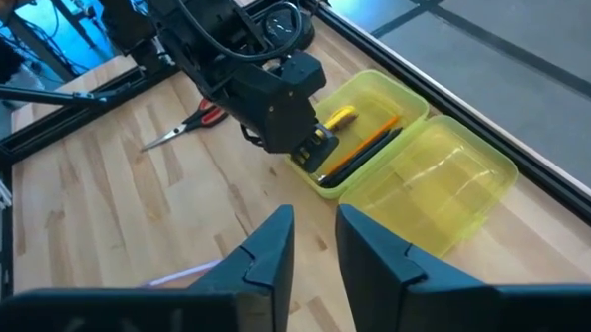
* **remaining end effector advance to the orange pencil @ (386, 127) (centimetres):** 40
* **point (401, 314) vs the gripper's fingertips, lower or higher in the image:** lower
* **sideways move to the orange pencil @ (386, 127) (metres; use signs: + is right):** 0.14
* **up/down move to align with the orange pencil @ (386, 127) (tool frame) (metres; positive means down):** 0.06
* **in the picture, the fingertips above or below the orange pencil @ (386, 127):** below
